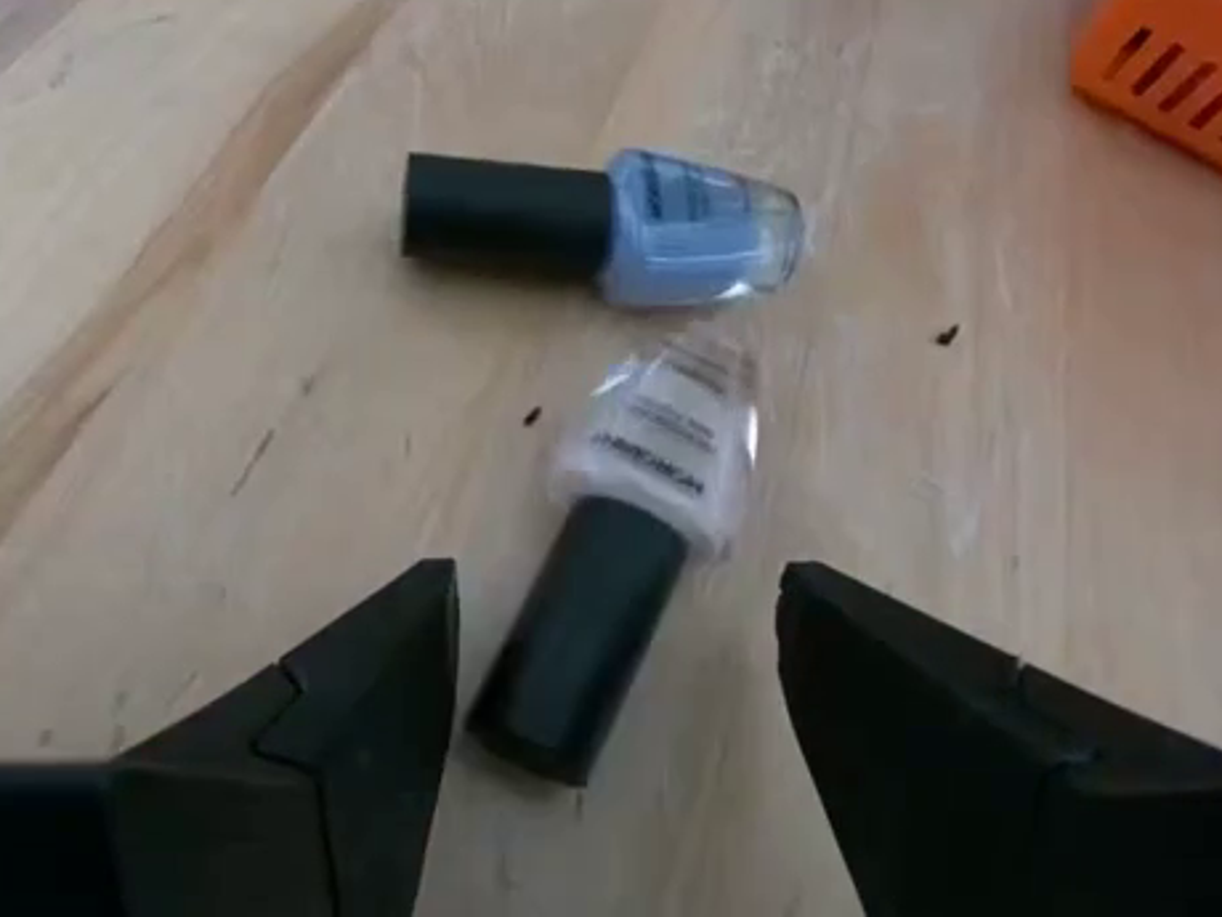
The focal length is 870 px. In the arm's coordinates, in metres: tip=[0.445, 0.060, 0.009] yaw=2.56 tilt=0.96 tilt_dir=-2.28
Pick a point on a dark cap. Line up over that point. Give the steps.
Dark cap: at (564, 657)
Where the gripper would land: (613, 591)
Gap right in the image: about -0.007 m
Gap up in the image: about -0.011 m
Image right, in the arm's axes = (cos(yaw), sin(yaw)) = (cos(2.56), sin(2.56)) = (-0.836, 0.549)
Image up, in the arm's axes = (-sin(yaw), cos(yaw)) = (-0.549, -0.836)
Move = gap right * image right + gap up * image up = -0.007 * (-0.836, 0.549) + (-0.011) * (-0.549, -0.836) = (0.012, 0.005) m
Goal = tip + move = (0.445, 0.060) + (0.012, 0.005) = (0.457, 0.065) m
Distance to move = sqrt(0.012^2 + 0.005^2) = 0.013 m
Lined up to begin with (within 0.02 m)? 0.013 < 0.02, so yes
